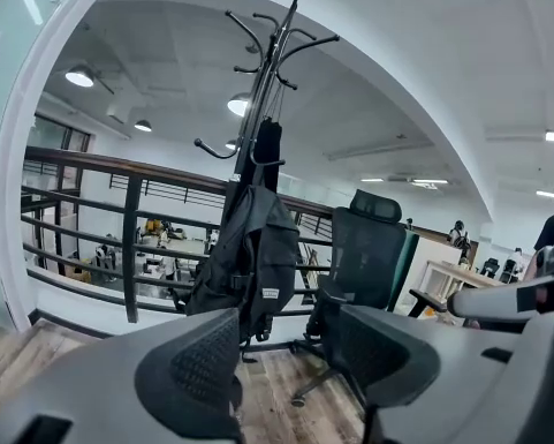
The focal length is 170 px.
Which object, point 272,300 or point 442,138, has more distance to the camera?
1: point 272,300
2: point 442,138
2
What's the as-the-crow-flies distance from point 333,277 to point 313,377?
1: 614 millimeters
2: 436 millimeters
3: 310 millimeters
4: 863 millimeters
1
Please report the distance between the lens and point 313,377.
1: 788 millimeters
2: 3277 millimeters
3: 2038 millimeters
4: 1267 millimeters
1
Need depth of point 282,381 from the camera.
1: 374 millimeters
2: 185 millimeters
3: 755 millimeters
3
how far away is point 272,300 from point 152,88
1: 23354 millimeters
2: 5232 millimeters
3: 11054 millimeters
2
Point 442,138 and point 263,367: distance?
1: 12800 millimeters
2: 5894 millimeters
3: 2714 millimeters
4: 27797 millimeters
3
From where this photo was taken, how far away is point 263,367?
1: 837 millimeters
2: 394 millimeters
1
